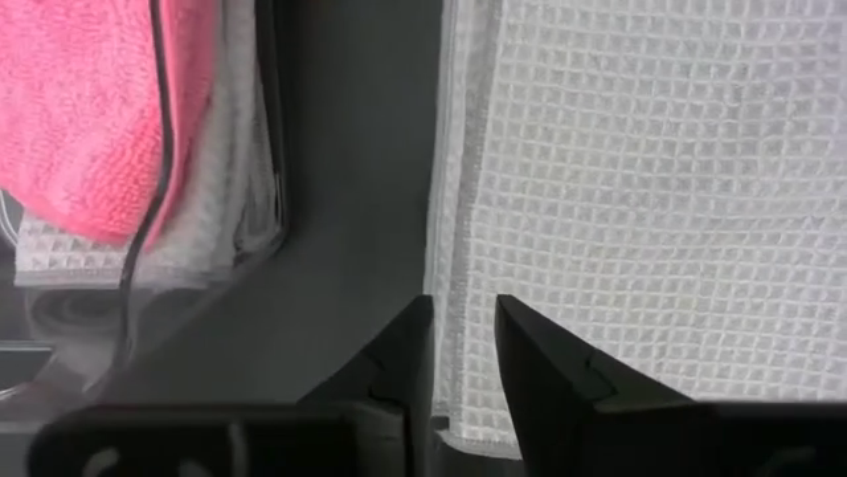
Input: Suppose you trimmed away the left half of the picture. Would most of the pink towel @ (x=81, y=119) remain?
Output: no
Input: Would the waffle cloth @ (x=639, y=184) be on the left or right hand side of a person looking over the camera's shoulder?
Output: right
